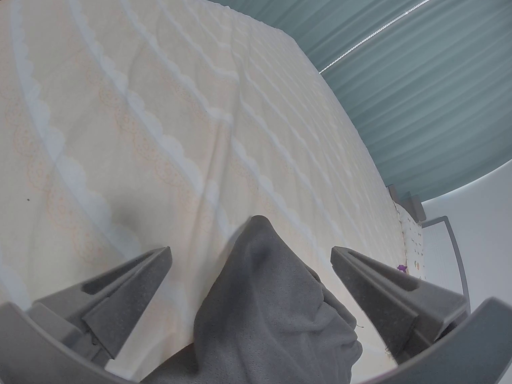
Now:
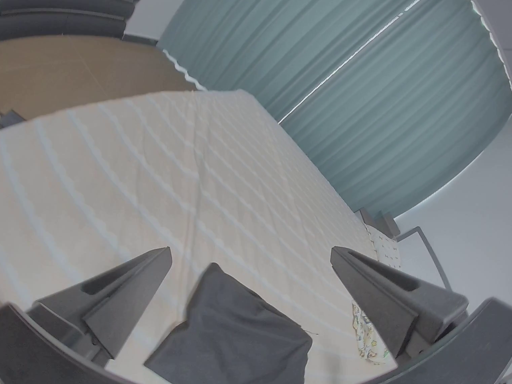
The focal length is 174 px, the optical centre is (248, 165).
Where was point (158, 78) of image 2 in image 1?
hidden
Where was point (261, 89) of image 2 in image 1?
[299, 36]
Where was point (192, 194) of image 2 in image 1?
[227, 99]
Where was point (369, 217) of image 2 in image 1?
[397, 196]
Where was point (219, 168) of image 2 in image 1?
[263, 84]
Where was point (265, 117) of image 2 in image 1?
[307, 61]
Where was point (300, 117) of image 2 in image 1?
[341, 72]
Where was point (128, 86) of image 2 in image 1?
hidden
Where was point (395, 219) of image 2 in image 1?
[423, 204]
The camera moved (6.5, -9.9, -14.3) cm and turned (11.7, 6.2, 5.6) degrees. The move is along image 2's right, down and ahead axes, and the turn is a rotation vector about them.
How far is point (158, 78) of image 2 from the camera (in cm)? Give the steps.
In image 1: hidden, so can't triangulate
Estimated depth: about 134.5 cm
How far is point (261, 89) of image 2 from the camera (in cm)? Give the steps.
In image 1: (299, 36)
Lens distortion: too large to triangulate
Estimated depth: about 156.2 cm
